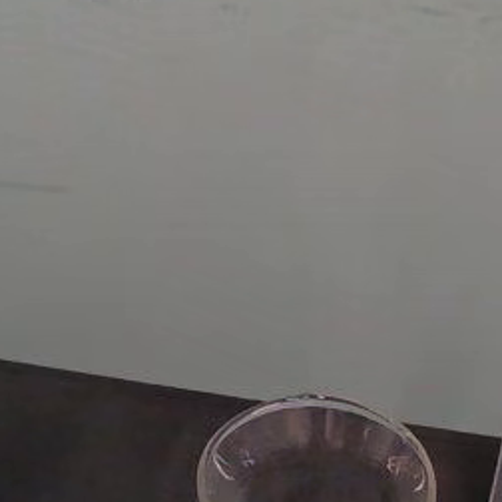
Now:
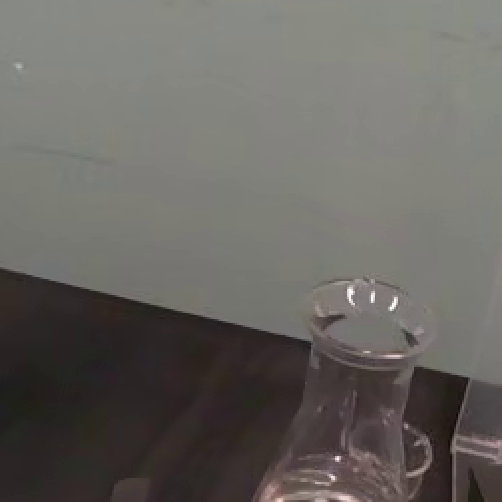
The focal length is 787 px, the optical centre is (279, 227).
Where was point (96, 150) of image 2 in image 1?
[40, 177]
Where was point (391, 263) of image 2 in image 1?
[387, 277]
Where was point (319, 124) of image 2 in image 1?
[290, 126]
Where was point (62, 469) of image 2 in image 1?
out of view
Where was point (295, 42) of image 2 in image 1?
[253, 34]
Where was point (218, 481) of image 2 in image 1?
out of view
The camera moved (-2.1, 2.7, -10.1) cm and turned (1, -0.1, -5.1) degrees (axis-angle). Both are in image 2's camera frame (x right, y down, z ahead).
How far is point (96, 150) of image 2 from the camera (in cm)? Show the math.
Same point in image 1: (40, 177)
Lens distortion: small
Corrected for the turn = (40, 177) rotated by (-1, 0.1, 5.1) degrees = (47, 170)
Disparity in x = 47 - 96 = -49 px
Pixels from centre = 47 - 279 = -232 px
Depth = (focal length * move right - pixels from centre * move ahead) / disparity = (787 * (-2.1) - (-232) * (-10.1)) / (-49) = (-1652.7 - 2343.2) / (-49) = -3995.9 / (-49) = 81.5 cm
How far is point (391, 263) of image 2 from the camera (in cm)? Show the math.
Same point in image 1: (387, 277)
Lens distortion: small
Corrected for the turn = (387, 277) rotated by (-1, 0.1, 5.1) degrees = (383, 300)
Disparity in y = 300 - 263 = 37 px
Pixels from centre = 300 - 227 = 73 px
Depth = (focal length * move down - pixels from centre * move ahead) / disparity = (787 * 2.7 - 73 * (-10.1)) / 37 = (2124.9 - (-737.3)) / 37 = 2862.2 / 37 = 77.4 cm
